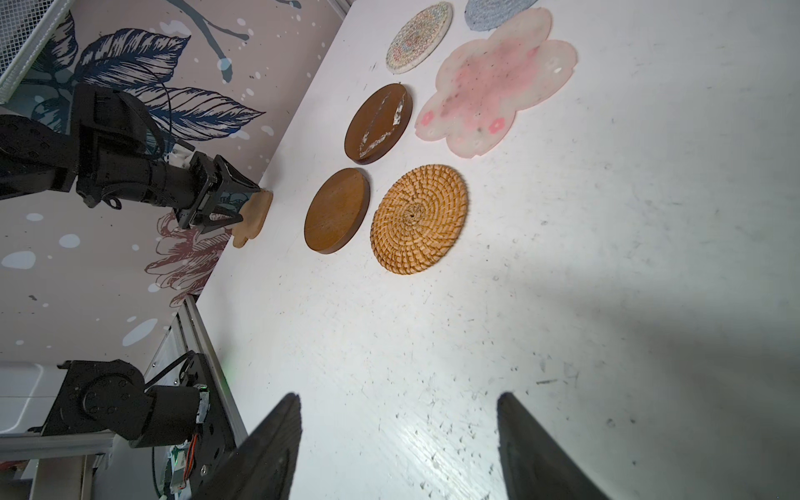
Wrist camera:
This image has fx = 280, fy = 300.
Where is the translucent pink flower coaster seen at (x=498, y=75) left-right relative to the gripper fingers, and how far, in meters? right 0.099
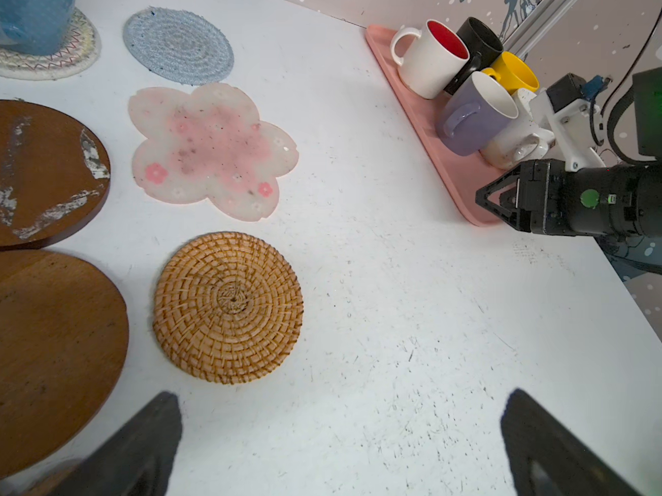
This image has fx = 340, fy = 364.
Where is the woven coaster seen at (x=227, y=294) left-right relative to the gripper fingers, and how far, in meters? left 0.079
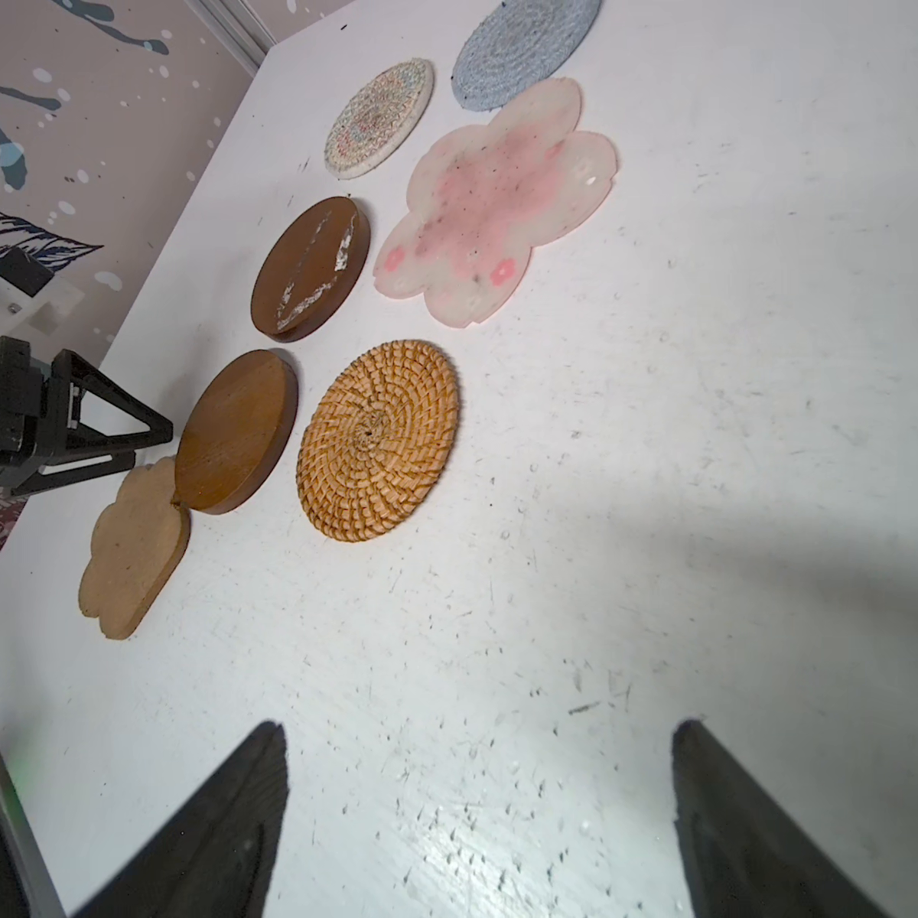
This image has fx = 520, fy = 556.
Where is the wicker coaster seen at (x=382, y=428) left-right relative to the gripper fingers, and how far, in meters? left 0.048
